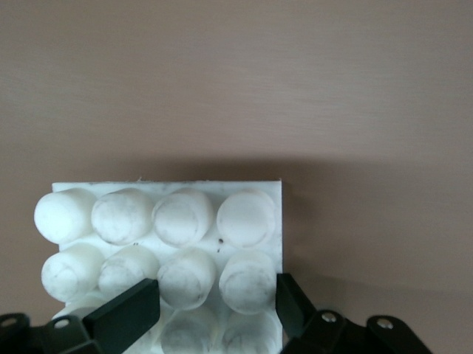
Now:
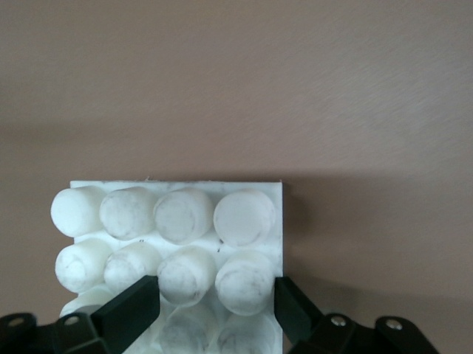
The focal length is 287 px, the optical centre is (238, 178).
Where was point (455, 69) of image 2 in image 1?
[23, 105]
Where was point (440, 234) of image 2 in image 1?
[23, 228]
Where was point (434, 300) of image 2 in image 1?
[23, 276]
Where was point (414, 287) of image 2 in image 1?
[11, 266]
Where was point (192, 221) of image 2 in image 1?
moved
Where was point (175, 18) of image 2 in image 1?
out of view
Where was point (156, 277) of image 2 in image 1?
moved
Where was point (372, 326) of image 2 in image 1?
on the gripper
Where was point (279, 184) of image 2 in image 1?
moved
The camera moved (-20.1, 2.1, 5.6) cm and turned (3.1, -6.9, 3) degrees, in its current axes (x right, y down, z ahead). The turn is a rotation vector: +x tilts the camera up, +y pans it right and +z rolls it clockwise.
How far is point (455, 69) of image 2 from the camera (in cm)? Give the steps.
Match in image 1: (23, 105)
Lens distortion: small
With the camera's turn undone = (23, 105) rotated by (-3.1, 6.9, -3) degrees = (72, 136)
Shift in x = 72 − 455 = -383 px
Pixels from centre = 72 − 238 = -166 px
Depth = (focal length × move right − pixels from centre × move ahead) / shift = (287 × (-20.1) − (-166) × 5.6) / (-383) = (-5768.7 − (-929.6)) / (-383) = -4839.1 / (-383) = 12.6 cm
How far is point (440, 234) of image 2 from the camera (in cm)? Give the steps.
Match in image 1: (23, 228)
Lens distortion: small
With the camera's turn undone = (23, 228) rotated by (-3.1, 6.9, -3) degrees = (74, 249)
Shift in x = 74 − 440 = -366 px
Pixels from centre = 74 − 238 = -164 px
Depth = (focal length × move right − pixels from centre × move ahead) / shift = (287 × (-20.1) − (-164) × 5.6) / (-366) = (-5768.7 − (-918.4)) / (-366) = -4850.3 / (-366) = 13.3 cm
